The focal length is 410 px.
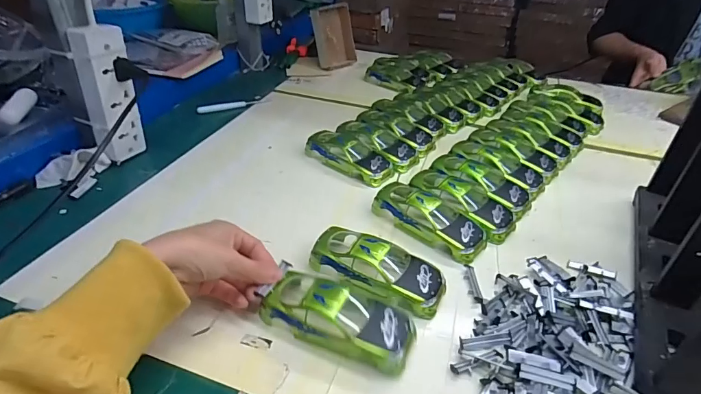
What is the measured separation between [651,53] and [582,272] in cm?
80.9

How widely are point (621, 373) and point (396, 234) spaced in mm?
229

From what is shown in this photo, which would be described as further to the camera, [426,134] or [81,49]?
[426,134]

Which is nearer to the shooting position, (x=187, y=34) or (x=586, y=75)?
(x=187, y=34)

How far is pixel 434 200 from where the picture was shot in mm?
447

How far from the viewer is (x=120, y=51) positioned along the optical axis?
0.492 metres

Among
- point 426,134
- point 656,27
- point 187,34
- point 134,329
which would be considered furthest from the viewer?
point 656,27

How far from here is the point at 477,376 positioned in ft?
1.038

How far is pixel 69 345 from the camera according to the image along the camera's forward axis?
23.5 cm

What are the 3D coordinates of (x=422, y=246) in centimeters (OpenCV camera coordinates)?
(7.6, 5.2, 43.7)

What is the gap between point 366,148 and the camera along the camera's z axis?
1.857 ft

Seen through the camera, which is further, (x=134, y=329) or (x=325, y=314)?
(x=325, y=314)

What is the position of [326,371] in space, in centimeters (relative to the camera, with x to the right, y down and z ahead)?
(-1.9, 13.5, 31.8)

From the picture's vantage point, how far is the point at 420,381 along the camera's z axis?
31.5 cm

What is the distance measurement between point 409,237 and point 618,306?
0.658ft

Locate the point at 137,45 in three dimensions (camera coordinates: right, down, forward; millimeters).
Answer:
(-385, -273, 740)

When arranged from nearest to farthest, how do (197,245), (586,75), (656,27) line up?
1. (197,245)
2. (656,27)
3. (586,75)

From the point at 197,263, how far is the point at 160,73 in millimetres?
463

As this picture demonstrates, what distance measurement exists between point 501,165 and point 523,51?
6.966 ft

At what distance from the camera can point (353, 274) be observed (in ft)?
1.232

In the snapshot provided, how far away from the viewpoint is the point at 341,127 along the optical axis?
605 millimetres

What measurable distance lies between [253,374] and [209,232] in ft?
0.381

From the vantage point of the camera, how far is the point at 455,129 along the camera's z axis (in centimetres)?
66.1
